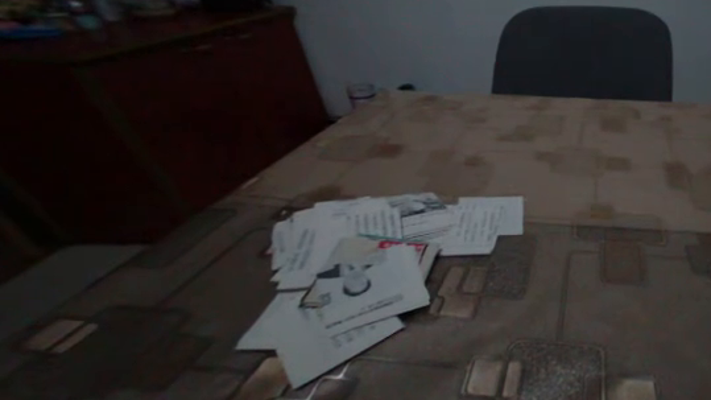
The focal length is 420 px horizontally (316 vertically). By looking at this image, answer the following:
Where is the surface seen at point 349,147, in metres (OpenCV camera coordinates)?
(-0.011, -0.092, 0.628)

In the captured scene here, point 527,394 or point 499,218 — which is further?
point 499,218

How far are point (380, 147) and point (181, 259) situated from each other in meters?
0.247

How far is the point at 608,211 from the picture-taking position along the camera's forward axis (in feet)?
1.249

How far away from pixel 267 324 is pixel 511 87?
2.407 feet

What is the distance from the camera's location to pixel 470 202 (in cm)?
45.0

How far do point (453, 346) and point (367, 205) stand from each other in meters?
0.193

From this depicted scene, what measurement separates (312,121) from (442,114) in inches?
33.64

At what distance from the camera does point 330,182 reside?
1.835 feet

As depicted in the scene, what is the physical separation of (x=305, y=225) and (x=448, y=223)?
0.422 ft

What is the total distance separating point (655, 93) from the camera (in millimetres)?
695

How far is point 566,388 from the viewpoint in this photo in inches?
10.70

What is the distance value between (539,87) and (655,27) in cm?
30.5

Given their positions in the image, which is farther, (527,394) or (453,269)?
(453,269)

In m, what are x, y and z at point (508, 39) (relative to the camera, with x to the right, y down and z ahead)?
(0.290, -0.454, 0.819)

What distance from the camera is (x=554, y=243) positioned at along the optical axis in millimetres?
370

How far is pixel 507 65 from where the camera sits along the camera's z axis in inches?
33.47

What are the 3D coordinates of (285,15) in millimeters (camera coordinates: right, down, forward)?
(-279, -914, 1703)

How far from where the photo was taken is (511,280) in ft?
1.154

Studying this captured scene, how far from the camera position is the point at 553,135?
0.533 metres
